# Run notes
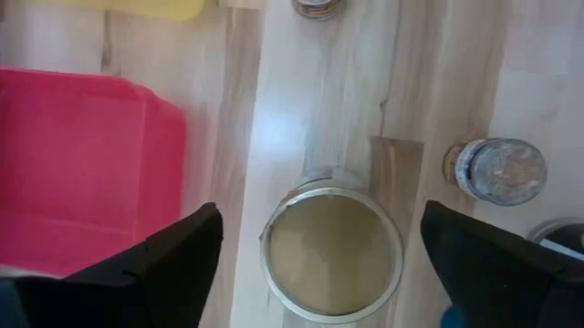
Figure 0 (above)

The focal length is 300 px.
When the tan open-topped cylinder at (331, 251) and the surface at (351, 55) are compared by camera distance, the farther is the surface at (351, 55).
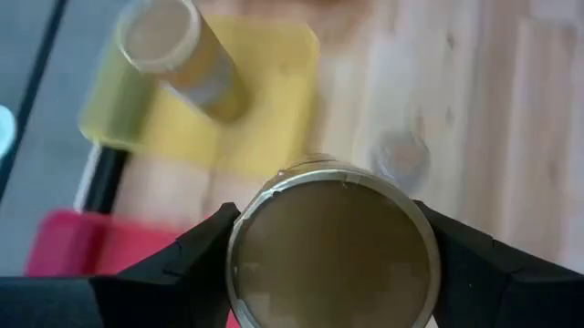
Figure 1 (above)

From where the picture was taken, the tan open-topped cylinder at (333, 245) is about 80 mm away.
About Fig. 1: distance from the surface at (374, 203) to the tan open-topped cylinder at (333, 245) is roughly 16 mm
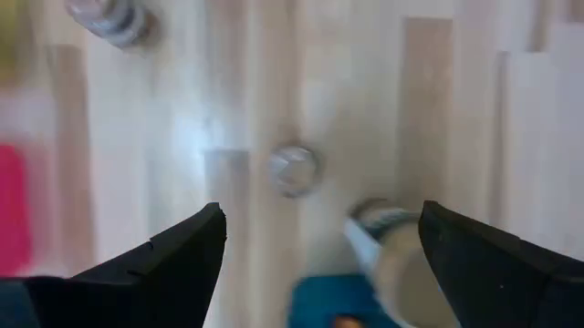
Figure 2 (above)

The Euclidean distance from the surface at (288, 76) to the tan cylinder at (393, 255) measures 169 mm.
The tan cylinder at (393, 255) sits 163 mm from the camera.
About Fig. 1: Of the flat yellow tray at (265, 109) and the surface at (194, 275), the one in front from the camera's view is the surface at (194, 275).
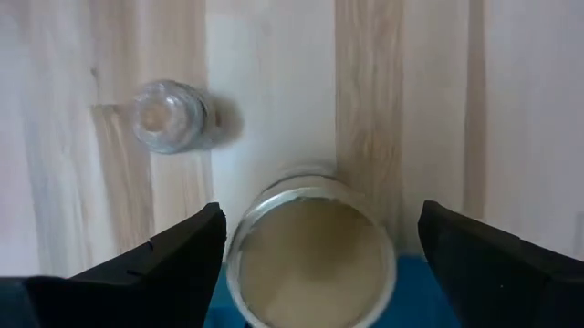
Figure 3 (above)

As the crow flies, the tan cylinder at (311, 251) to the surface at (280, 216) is 17 mm.
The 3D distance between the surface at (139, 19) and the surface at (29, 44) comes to 79 mm.
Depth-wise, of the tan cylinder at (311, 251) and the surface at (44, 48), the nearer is the tan cylinder at (311, 251).
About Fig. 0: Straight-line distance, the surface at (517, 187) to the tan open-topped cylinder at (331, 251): 120 mm.
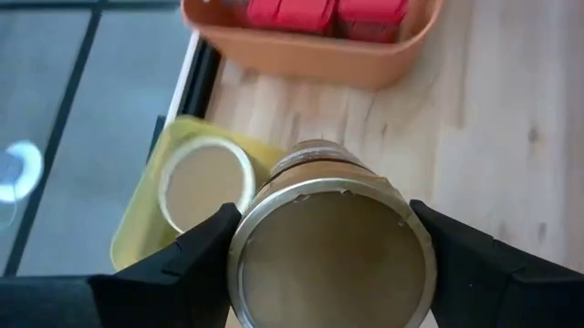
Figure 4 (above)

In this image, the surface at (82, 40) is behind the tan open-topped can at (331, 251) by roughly 1522 mm.
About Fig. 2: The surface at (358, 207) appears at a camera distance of 272 mm.
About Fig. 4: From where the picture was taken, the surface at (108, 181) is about 1348 mm away.
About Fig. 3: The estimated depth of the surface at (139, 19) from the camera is 202 mm.
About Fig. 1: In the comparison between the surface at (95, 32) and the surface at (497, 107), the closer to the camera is the surface at (497, 107).
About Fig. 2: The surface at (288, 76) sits 256 mm from the camera.
